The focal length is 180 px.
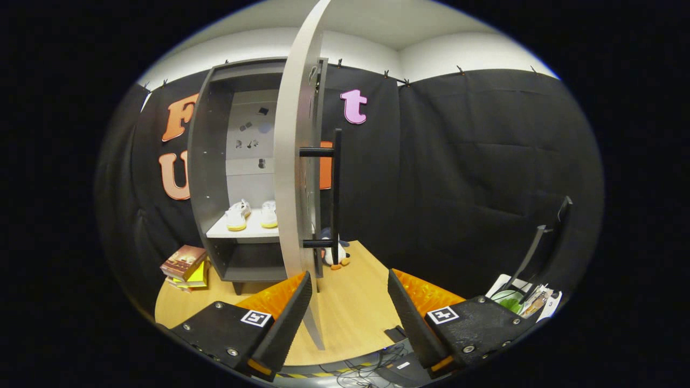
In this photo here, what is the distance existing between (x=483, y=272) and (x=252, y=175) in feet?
4.259

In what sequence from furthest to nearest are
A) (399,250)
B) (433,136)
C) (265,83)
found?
(399,250), (433,136), (265,83)

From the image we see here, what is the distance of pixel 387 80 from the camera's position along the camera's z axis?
3.409 ft

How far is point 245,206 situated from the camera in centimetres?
51.1

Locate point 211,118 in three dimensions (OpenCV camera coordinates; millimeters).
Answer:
(-440, -301, 369)

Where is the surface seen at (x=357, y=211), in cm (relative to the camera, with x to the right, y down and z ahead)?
(5.2, 8.3, 121.1)

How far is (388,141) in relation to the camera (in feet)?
3.838

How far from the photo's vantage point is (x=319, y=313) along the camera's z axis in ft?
1.531

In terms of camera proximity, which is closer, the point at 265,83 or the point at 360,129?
the point at 265,83

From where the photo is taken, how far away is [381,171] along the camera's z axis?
1.208 meters

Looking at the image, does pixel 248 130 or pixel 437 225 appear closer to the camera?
pixel 248 130

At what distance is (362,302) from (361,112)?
1222mm

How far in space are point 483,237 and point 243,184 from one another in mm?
1200

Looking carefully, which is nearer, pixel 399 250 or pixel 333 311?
pixel 333 311

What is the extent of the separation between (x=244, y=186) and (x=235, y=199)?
77 millimetres

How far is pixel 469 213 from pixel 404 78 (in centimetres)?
126.5

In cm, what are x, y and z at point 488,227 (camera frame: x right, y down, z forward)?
(72.9, 15.8, 71.0)

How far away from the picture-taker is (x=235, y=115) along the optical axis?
0.540 metres

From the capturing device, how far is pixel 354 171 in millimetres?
1140

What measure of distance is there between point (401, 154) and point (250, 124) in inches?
40.90

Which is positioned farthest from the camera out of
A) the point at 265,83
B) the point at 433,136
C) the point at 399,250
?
the point at 399,250

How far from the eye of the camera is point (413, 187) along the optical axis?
3.895 feet

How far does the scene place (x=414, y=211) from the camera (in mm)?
1202
